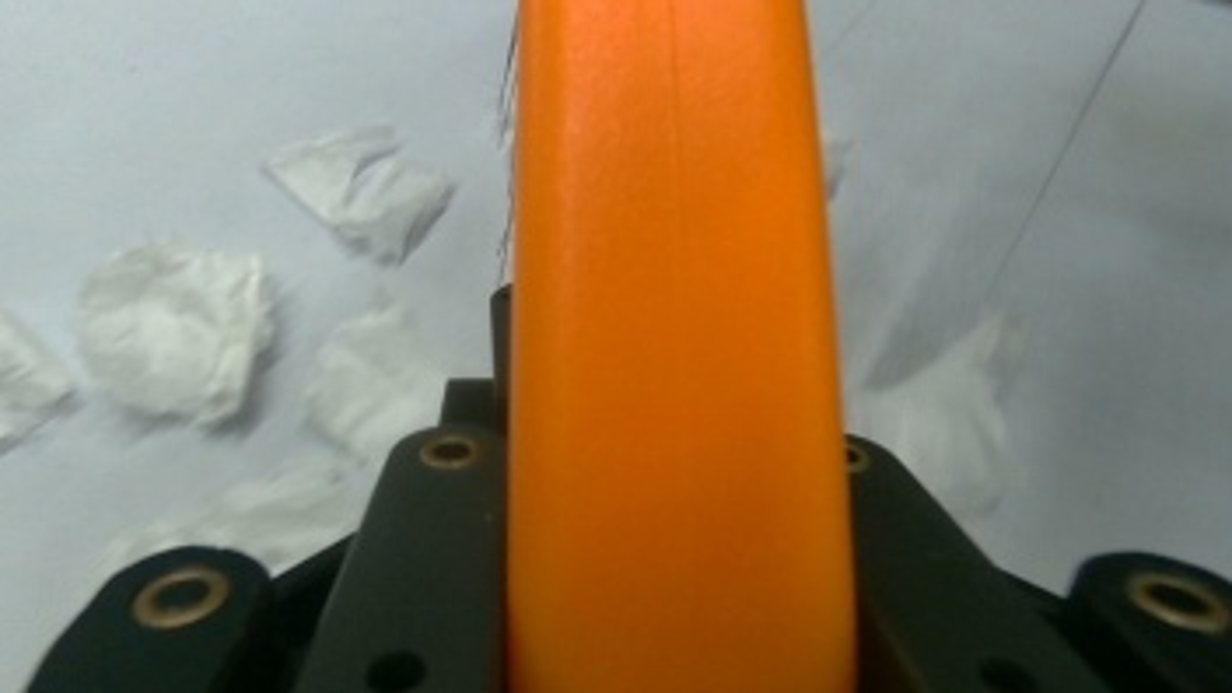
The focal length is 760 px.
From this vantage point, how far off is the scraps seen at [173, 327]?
~19.5 cm.

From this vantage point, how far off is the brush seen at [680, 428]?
~6.3 cm.

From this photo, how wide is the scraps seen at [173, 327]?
~4.8 cm.

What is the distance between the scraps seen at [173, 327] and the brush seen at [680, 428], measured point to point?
~17.2 cm.

